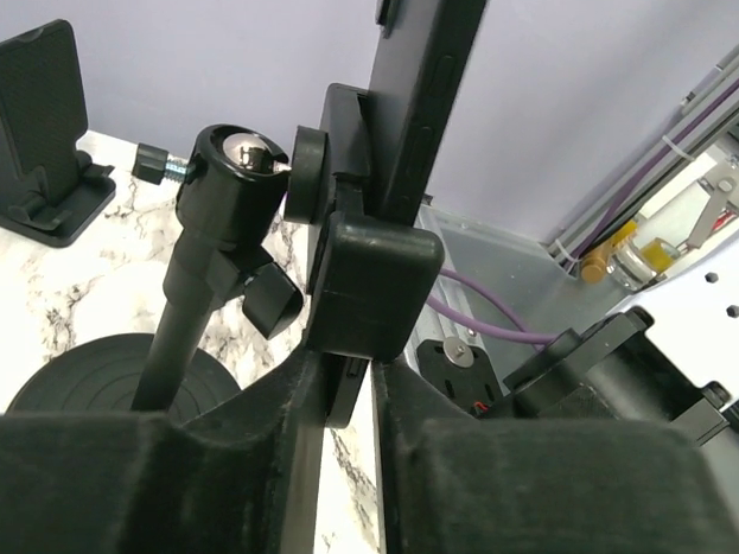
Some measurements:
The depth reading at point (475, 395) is 358 mm.
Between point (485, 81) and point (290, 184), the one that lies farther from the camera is point (485, 81).
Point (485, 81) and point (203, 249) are 382 mm apart.
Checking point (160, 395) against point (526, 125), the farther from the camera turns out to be point (526, 125).
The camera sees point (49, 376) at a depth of 219 mm.
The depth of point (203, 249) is 133 mm.
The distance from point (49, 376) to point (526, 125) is 456 mm.
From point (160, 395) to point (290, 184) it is 121 mm.
